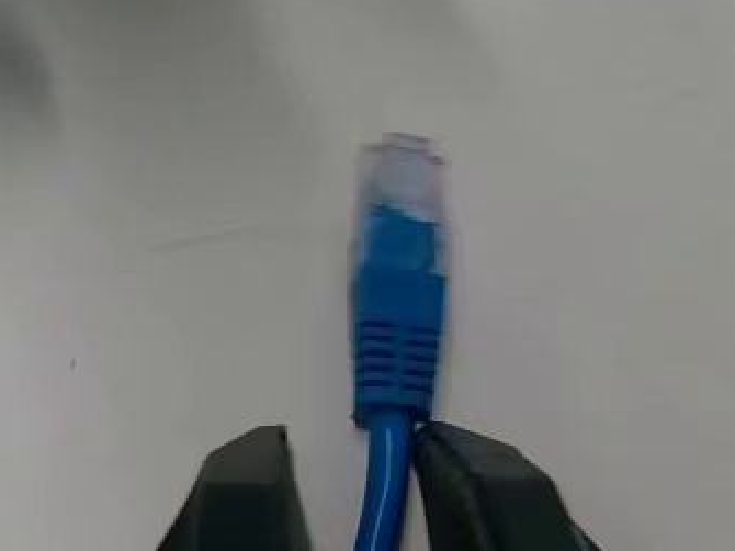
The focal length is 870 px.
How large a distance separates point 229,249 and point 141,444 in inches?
1.24

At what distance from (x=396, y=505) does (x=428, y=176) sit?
0.056 m

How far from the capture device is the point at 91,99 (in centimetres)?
13.7

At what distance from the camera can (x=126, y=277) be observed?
0.116 m

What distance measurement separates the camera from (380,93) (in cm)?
14.3

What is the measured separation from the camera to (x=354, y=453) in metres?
0.101

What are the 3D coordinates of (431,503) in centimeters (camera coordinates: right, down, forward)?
(0.7, 2.3, 8.8)

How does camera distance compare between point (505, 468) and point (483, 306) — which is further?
point (483, 306)

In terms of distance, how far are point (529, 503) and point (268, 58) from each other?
9.5 centimetres

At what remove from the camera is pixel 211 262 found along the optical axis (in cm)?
11.9

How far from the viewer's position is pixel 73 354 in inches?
4.25

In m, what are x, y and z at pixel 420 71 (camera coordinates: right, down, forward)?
(0.008, -0.033, 0.148)

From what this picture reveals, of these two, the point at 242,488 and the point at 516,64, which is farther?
the point at 516,64

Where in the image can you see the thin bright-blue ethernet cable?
[374, 527]

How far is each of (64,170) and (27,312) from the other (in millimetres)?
26

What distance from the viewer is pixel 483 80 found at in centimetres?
14.7

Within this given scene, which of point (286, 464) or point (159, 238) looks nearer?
point (286, 464)

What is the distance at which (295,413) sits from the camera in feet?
0.345

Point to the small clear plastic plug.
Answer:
(398, 185)
